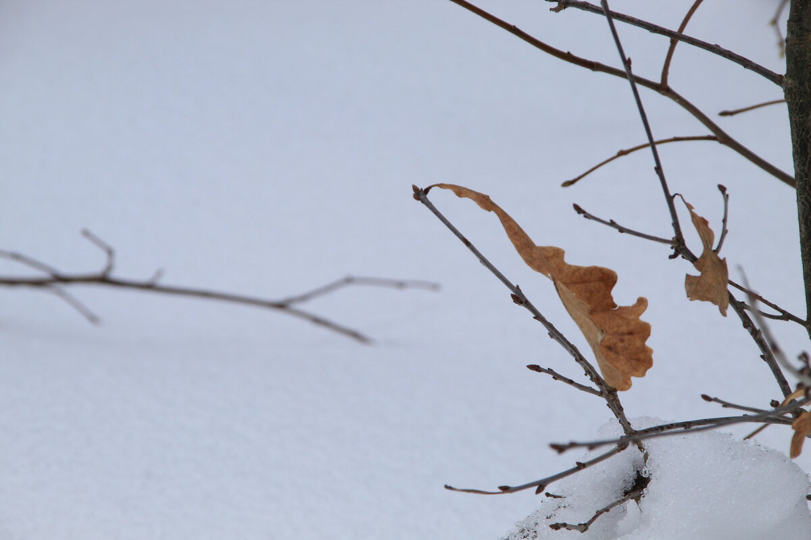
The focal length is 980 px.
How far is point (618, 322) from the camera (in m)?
0.32
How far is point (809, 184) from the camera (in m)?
0.33
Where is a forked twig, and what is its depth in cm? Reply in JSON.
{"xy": [732, 303], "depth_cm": 33.5}
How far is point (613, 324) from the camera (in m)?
0.32
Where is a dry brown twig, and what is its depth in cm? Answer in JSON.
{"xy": [749, 108], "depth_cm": 39.8}
